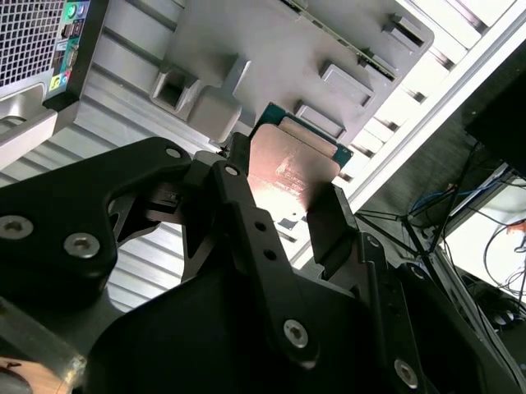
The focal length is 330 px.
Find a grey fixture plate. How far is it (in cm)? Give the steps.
Pixel: (289, 51)
Edge pixels: (182, 14), (400, 81)
Apparent span = √((400 - 182)² + (81 - 14)²) = 228 px
Actual span ≈ 21.6 cm
Distance from the camera = focal length × actual span / apparent span = 330 × 21.6 / 228 = 31.3 cm
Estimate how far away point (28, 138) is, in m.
0.28
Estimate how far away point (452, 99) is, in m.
0.34
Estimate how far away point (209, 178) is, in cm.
10.6
